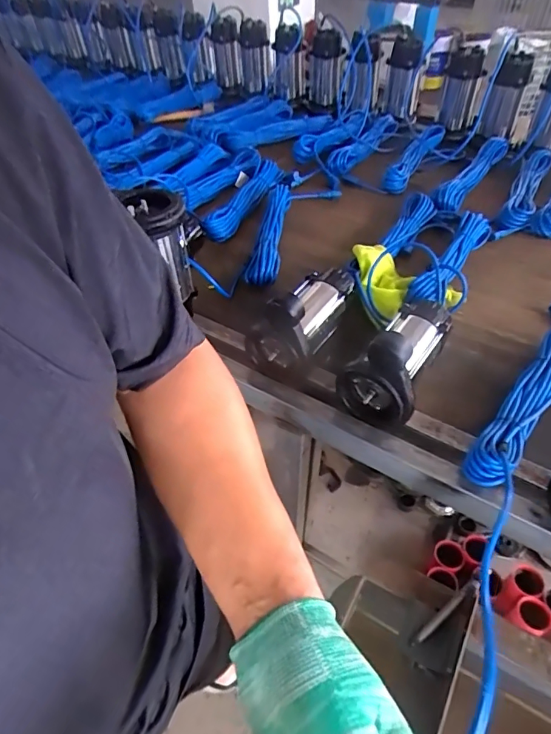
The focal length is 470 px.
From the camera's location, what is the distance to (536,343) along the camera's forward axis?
83.8cm

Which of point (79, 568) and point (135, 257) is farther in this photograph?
point (135, 257)

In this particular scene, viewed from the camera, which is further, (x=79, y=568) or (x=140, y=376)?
(x=140, y=376)

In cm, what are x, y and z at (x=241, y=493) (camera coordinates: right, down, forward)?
(-2.4, 8.9, 32.9)

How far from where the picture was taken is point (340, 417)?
73.4 cm

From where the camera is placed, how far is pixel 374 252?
3.027 feet

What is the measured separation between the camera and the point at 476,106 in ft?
4.135

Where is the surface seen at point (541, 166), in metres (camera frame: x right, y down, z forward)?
(0.684, -0.516, 1.206)

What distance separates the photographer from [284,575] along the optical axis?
300mm

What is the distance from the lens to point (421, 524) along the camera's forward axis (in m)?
1.423

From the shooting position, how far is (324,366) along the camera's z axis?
858 millimetres

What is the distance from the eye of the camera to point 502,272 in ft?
3.247

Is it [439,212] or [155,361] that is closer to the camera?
[155,361]

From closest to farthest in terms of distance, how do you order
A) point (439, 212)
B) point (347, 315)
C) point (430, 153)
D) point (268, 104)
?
1. point (347, 315)
2. point (439, 212)
3. point (430, 153)
4. point (268, 104)

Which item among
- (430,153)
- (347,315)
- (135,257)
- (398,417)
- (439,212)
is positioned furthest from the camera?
(430,153)

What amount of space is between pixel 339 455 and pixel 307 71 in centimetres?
122.2

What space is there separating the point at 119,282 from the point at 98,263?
2.6 cm

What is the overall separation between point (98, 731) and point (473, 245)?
103.1cm

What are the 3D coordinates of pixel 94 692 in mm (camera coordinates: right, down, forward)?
(-115, 208, 299)

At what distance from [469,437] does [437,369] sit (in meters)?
0.151

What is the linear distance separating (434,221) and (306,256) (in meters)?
0.300

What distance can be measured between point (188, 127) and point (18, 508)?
4.805ft

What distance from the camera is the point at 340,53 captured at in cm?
137.2
